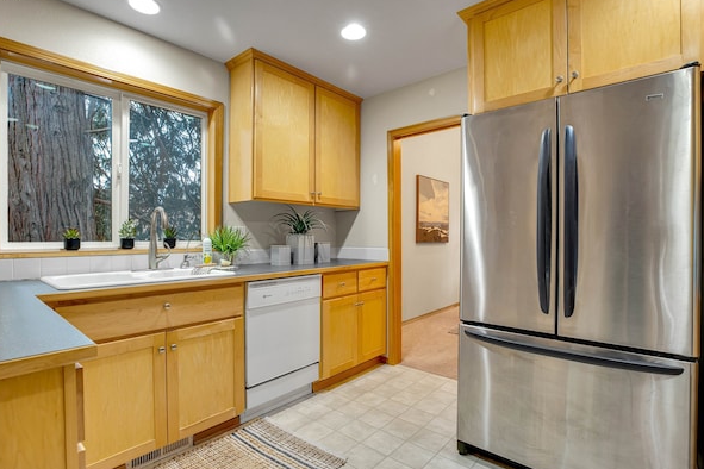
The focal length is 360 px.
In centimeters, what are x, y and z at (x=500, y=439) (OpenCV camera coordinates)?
(73, 100, 176)

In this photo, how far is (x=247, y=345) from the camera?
214 cm

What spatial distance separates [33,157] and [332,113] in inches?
82.8

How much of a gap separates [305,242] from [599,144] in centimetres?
210

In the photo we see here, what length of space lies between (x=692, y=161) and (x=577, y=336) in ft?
2.60

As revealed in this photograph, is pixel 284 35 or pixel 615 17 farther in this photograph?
pixel 284 35

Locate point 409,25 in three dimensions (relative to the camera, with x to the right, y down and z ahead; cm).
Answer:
(35, -130, 224)

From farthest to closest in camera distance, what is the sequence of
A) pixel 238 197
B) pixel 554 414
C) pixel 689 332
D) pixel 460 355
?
pixel 238 197
pixel 460 355
pixel 554 414
pixel 689 332

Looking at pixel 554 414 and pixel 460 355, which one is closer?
pixel 554 414

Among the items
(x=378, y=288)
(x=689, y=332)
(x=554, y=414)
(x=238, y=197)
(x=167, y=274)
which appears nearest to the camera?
(x=689, y=332)

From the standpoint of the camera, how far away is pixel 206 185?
8.90 feet

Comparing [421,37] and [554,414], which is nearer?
[554,414]

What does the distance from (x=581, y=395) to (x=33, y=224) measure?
9.48 feet

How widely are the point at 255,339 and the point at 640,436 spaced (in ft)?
6.19

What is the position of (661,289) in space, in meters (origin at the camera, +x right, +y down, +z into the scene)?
(1.18, 0.21, 1.39)

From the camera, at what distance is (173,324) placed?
1809 millimetres

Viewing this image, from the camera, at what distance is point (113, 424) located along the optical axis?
5.31ft

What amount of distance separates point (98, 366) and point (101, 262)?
2.58 ft

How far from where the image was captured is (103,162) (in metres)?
2.24

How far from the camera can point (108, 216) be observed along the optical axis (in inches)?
88.8

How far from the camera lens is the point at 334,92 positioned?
3.17 m

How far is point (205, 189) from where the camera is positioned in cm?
271

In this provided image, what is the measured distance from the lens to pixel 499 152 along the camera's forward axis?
175 centimetres
